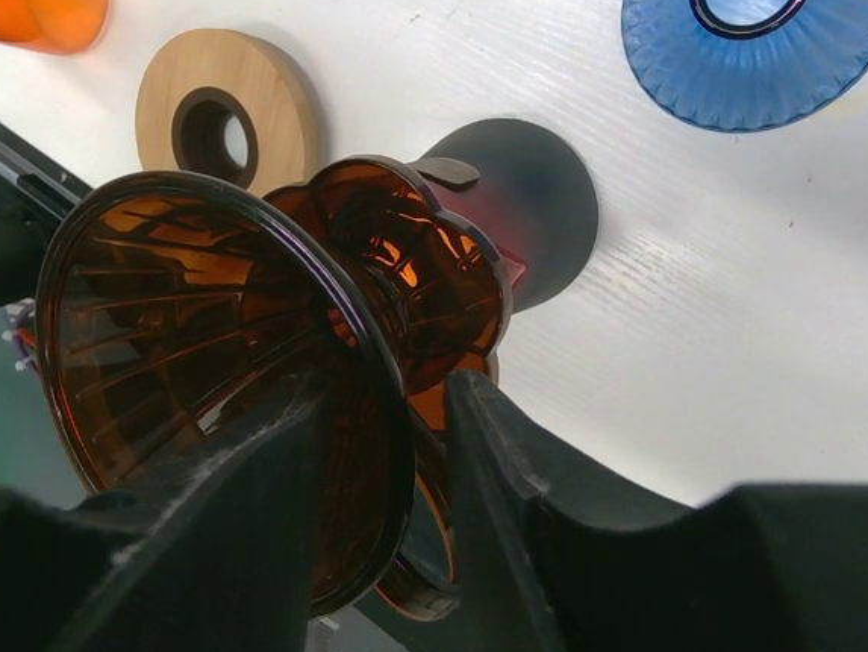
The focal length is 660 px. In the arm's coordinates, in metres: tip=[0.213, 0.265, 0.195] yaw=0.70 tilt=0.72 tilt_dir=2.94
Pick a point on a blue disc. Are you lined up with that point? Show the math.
Blue disc: pixel (762, 11)
Going straight down, the gripper lands at: (453, 321)
Offset right in the picture ≈ 0.062 m
Offset up in the picture ≈ 0.083 m
Picture right, in the arm's axes = (cos(yaw), sin(yaw)) = (cos(0.70), sin(0.70)) = (0.765, 0.644)
Picture up, in the arm's axes = (-sin(yaw), cos(yaw)) = (-0.644, 0.765)
Move = offset right * picture right + offset up * picture up = 0.062 * (0.765, 0.644) + 0.083 * (-0.644, 0.765) = (-0.006, 0.103) m
Target = tip + move = (0.213, 0.265) + (-0.006, 0.103) = (0.207, 0.368) m
Distance to move = sqrt((-0.006)^2 + 0.103^2) = 0.103 m
Lined up (within 0.02 m)? 0.103 >= 0.02, so no
